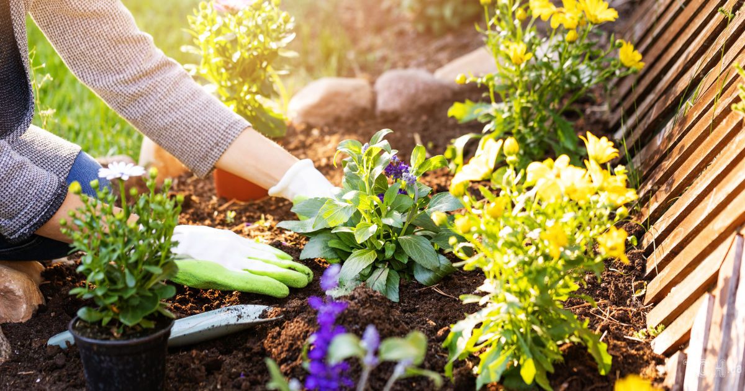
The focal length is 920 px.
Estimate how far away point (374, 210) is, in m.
1.083
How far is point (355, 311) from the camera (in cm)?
98.3
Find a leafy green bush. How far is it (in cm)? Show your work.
Pixel: (380, 219)
Edges: (346, 140), (398, 299)
Size in the image = √((398 − 346)² + (299 − 140)²) = 167 px
Physical size ≈ 20.1 cm
Depth = focal length × physical size / size in the image = 920 × 20.1 / 167 = 110.7 cm
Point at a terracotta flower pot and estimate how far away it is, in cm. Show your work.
Pixel: (237, 187)
Edges: (215, 180), (267, 196)
Size in the image = √((267 − 215)² + (196 − 180)²) = 54 px
Physical size ≈ 8.3 cm
Depth = focal length × physical size / size in the image = 920 × 8.3 / 54 = 141.4 cm
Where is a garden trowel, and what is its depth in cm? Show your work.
Pixel: (198, 324)
Edges: (49, 345), (279, 318)
Size in the image = √((279 − 49)² + (345 − 318)²) = 232 px
Physical size ≈ 26.0 cm
Depth = focal length × physical size / size in the image = 920 × 26.0 / 232 = 103.1 cm
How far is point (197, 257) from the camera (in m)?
1.116
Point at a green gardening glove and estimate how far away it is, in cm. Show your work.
Pixel: (234, 263)
Edges: (174, 249), (312, 279)
Size in the image = √((312 − 174)² + (279 − 249)²) = 141 px
Physical size ≈ 17.2 cm
Depth = focal length × physical size / size in the image = 920 × 17.2 / 141 = 112.2 cm
